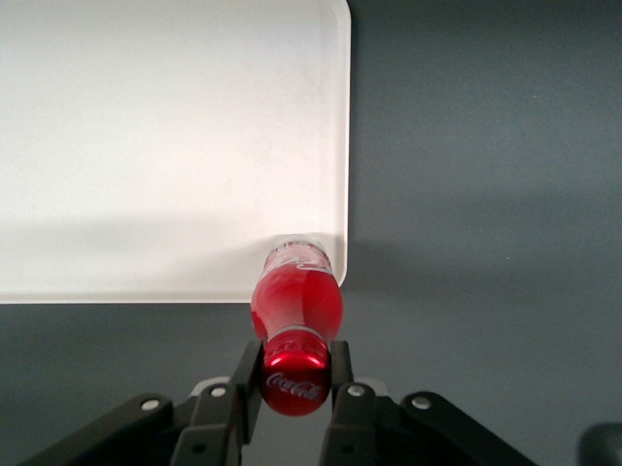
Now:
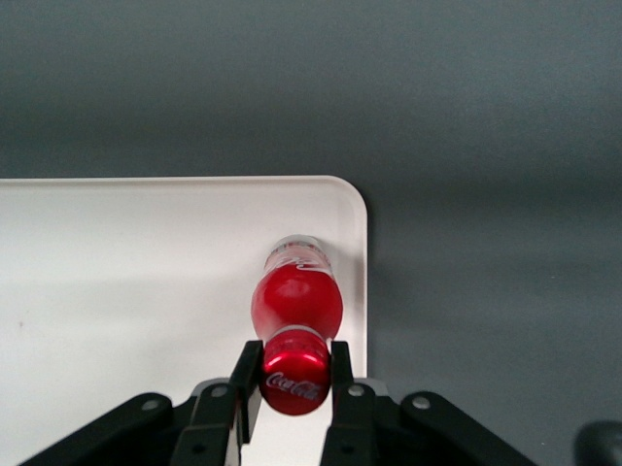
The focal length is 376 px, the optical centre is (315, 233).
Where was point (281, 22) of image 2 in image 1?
out of view
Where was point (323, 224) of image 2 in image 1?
[304, 34]
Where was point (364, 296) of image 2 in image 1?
[347, 114]
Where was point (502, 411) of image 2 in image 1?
[475, 229]
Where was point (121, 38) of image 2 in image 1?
out of view
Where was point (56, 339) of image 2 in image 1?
[24, 162]
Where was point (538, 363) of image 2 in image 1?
[512, 183]
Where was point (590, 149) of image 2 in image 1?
out of view
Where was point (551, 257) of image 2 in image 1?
[537, 75]
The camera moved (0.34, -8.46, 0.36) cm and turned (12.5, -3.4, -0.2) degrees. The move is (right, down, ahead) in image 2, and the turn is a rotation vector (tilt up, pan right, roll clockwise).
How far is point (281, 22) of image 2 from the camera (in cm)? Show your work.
Same point in image 1: out of view, so can't triangulate
Estimated depth: about 32.5 cm
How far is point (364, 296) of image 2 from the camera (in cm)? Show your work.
Same point in image 1: (347, 114)
Lens distortion: small
Without the rotation = (347, 114) rotated by (-12.5, 3.4, 0.2) degrees = (368, 199)
Shift in y = 199 - 296 = -97 px
Pixels from centre = 199 - 233 = -34 px
Depth = (focal length * move down - pixels from centre * move ahead) / shift = (376 * (-8.46) - (-34) * 0.36) / (-97) = (-3180.96 - (-12.24)) / (-97) = -3168.72 / (-97) = 32.7 cm
